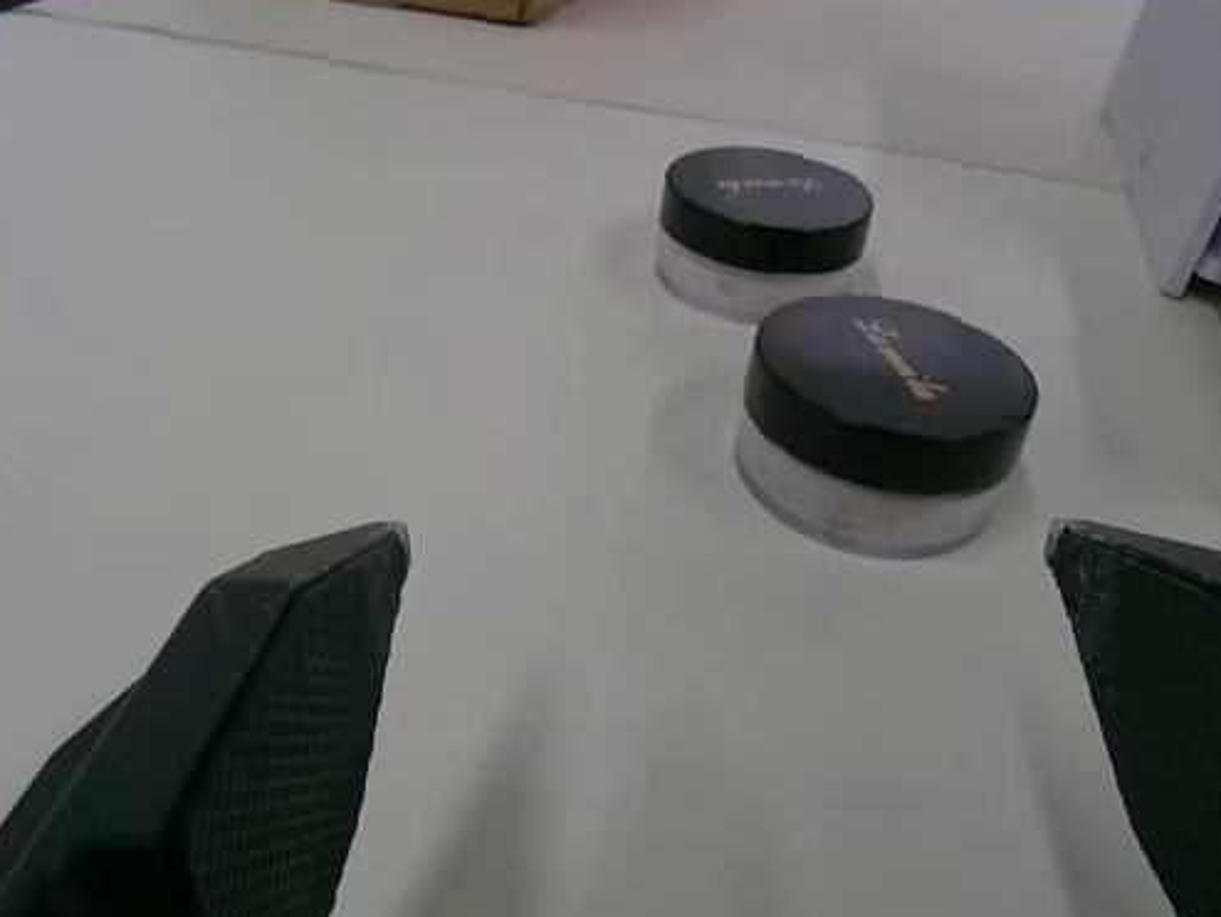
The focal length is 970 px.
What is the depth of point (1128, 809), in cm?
8.8
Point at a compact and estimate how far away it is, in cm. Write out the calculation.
Pixel: (888, 416)
Edge pixels: (744, 393), (1018, 461)
Span in the image = √((1018 - 744)² + (461 - 393)²) = 282 px
Actual span ≈ 5.0 cm
Depth = focal length · actual span / span in the image = 970 · 5.0 / 282 = 17.2 cm
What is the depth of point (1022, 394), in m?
0.172
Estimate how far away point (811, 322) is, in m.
0.190
